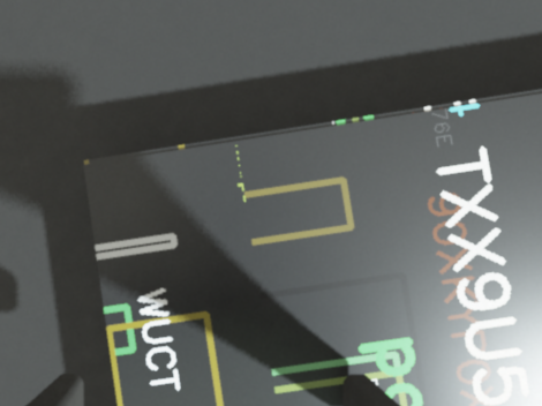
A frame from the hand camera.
From what the wrist cam shows, up or down to be dead-on the point at [343, 163]?
[1] down
[2] up
2
Is the book within a radius of 20 mm around the gripper fingertips?
[1] Yes
[2] No
2
depth of the point at [343, 163]
[1] 84 mm
[2] 137 mm
2
What move in the plane at right angles to the fingers makes the tool tip face the point at [170, 54] head-on?
[1] left 11 mm; down 77 mm
[2] left 11 mm; up 77 mm
2
What forward advance puts the fingertips level with the point at [170, 54]?
[1] 38 mm
[2] 77 mm
1
lateral offset of the point at [343, 163] from the gripper fingers?
[1] right 28 mm
[2] left 28 mm
1
